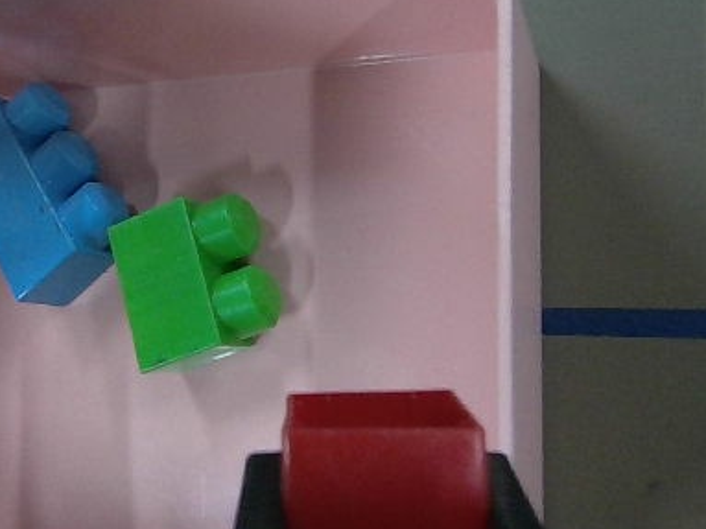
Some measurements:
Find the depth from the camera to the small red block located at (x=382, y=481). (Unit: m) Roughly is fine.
0.14
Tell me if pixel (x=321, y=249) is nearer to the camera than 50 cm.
yes
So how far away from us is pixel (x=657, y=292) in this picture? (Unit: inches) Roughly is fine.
12
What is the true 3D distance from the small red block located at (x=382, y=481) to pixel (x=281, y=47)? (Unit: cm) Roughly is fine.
24
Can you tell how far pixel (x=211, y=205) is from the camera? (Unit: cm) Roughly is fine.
35
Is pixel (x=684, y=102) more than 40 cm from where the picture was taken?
no
